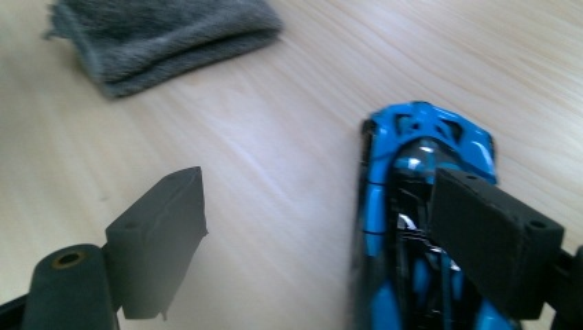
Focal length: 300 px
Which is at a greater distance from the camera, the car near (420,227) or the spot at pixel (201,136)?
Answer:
It would be the spot at pixel (201,136).
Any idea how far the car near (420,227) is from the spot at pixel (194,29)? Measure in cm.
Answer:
Roughly 18.7 cm.
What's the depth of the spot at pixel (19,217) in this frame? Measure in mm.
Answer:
Close to 172 mm.
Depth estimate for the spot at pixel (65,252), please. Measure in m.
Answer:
The camera is 0.062 m from the spot at pixel (65,252).
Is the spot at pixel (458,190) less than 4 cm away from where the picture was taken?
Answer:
No
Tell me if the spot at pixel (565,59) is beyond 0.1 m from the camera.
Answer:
Yes
